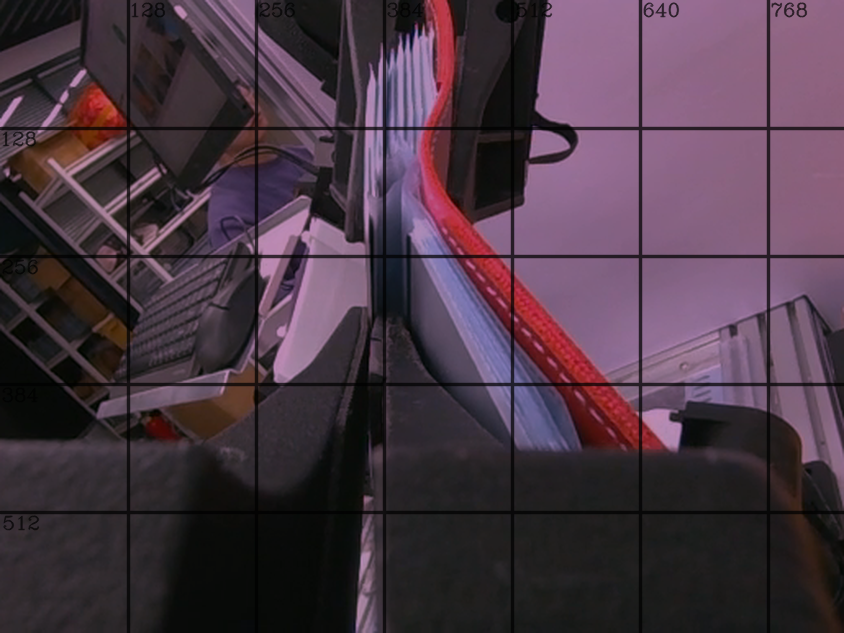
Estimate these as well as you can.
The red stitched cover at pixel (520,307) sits 1.4 inches from the gripper's fingertips.
